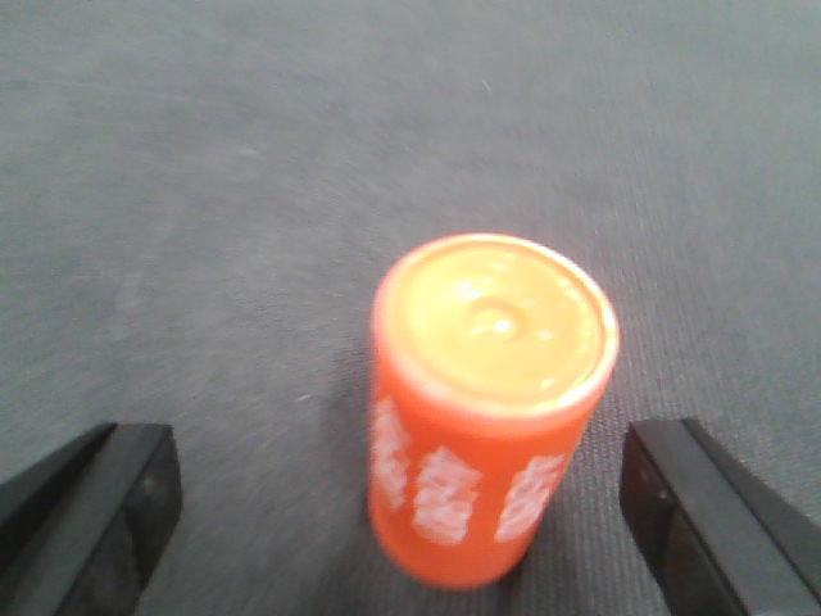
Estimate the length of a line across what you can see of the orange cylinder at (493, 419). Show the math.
Physical size ≈ 8.0 cm
Edge pixels: (490, 580), (497, 235)
Size in pixels = √((497 - 490)² + (580 - 235)²) = 345 px
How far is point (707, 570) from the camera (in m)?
0.08
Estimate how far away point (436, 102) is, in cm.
30.0
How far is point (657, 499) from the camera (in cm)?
9.6
